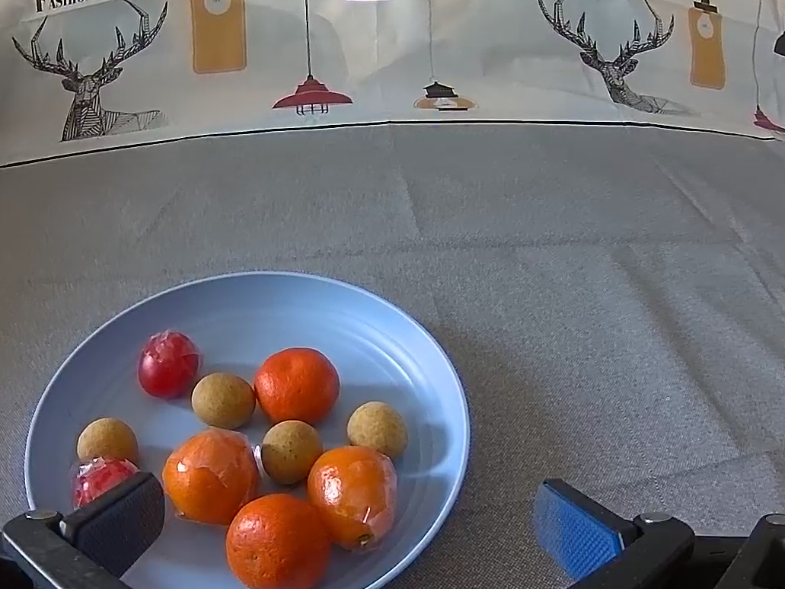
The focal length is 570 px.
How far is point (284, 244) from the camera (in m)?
0.376
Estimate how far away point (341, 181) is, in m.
0.436
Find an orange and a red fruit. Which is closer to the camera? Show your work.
Orange: pixel (276, 542), depth: about 18.7 cm
Red fruit: pixel (170, 360), depth: about 26.6 cm
Compare the depths: 18.7 < 26.6
Closer: orange
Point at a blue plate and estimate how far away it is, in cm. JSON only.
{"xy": [238, 318], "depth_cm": 30.7}
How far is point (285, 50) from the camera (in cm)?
56.0
